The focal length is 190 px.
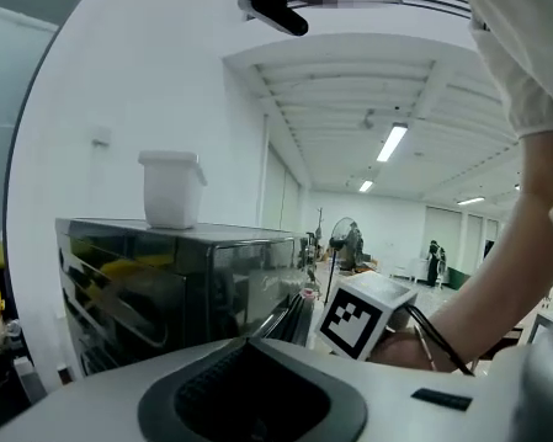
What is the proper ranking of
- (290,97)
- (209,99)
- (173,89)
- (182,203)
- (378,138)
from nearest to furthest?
(182,203)
(173,89)
(209,99)
(290,97)
(378,138)

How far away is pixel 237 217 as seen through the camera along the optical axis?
198.5 cm

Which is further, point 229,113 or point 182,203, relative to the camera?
point 229,113

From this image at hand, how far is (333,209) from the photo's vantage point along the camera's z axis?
594.6 centimetres

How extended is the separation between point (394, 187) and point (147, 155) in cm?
656.2

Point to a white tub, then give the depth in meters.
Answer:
(171, 186), 0.210 meters

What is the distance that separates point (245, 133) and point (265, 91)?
2.437 ft

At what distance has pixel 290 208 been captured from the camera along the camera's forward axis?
5.113 metres

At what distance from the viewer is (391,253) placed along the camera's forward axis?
545.5 cm

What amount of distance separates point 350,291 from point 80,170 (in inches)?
40.87

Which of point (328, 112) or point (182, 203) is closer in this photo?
point (182, 203)

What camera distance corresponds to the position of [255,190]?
243.6 centimetres

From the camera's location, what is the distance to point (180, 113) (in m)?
1.093

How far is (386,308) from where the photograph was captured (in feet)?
0.443

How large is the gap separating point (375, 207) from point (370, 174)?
1.225 meters

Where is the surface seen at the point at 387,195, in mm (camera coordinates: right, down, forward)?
(3474, -865, 5623)

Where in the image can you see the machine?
(182, 286)

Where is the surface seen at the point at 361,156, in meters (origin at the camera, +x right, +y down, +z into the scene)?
(1.903, -1.440, 4.055)

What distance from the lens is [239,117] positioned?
6.127 feet
